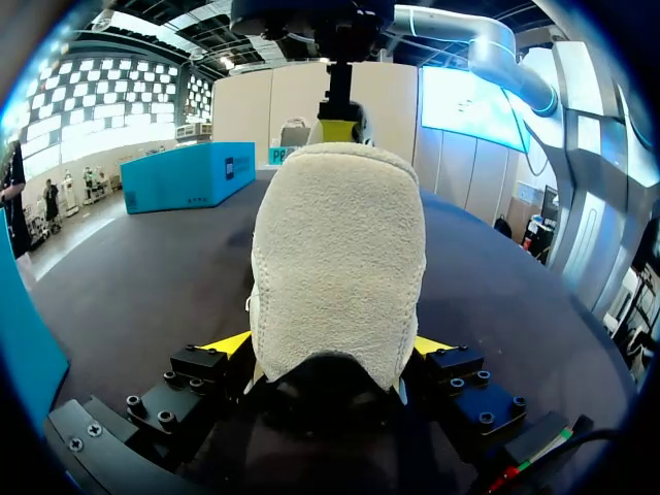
**Between the spot at pixel column 245, row 166 and the spot at pixel column 370, row 238, which is at greater depth?**
spot at pixel column 245, row 166

**distance from the spot at pixel column 340, row 105 to the spot at pixel column 162, row 319? Answer in meters. Just the number.**
0.218

**Which is closer to the camera if you compare the spot at pixel column 162, row 319 and the spot at pixel column 295, row 329?**
spot at pixel column 295, row 329

**Which is closer: the spot at pixel column 312, row 108, the spot at pixel column 293, row 242?**
spot at pixel column 293, row 242

**The spot at pixel column 312, row 108 is how far from the spot at pixel column 245, row 166? Answer in meters. Just the number.**
1.888

**What is the distance between the spot at pixel column 293, row 242 and the spot at pixel column 370, row 238, measured point to point? Answer in meters. Just the number.**
0.022

